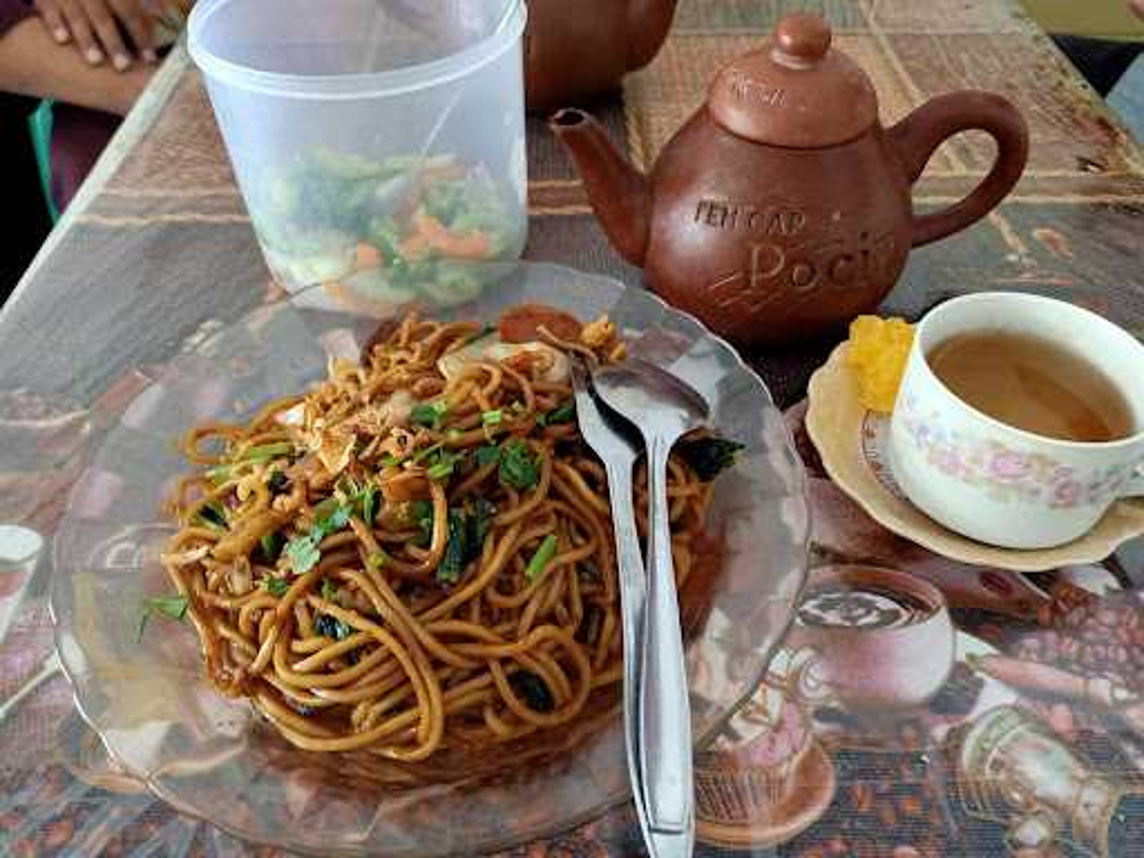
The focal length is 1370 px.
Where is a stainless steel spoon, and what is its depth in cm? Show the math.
Pixel: (660, 615)
Opposite edges: (651, 365), (687, 852)
Size in the image = √((687 − 651)² + (852 − 365)²) = 488 px
True size ≈ 14.9 cm
Distance = focal length × true size ÷ size in the image = 1370 × 14.9 ÷ 488 = 41.8 cm
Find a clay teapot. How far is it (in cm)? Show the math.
Pixel: (787, 188)
Opposite edges: (604, 229), (1024, 144)
Size in the image = √((1024 − 604)² + (229 − 144)²) = 429 px
True size ≈ 16.8 cm
Distance = focal length × true size ÷ size in the image = 1370 × 16.8 ÷ 429 = 53.7 cm
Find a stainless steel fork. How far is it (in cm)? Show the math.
Pixel: (626, 559)
Opposite edges: (577, 358), (653, 854)
Size in the image = √((653 − 577)² + (854 − 358)²) = 502 px
True size ≈ 17.7 cm
Distance = focal length × true size ÷ size in the image = 1370 × 17.7 ÷ 502 = 48.3 cm
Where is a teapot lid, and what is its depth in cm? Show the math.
Pixel: (794, 90)
Opposite edges: (711, 90), (872, 90)
Size in the image = 872 − 711 = 161 px
True size ≈ 6.1 cm
Distance = focal length × true size ÷ size in the image = 1370 × 6.1 ÷ 161 = 51.9 cm
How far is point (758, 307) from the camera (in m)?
0.56
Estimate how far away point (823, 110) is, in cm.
51.8
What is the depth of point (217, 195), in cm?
70.4
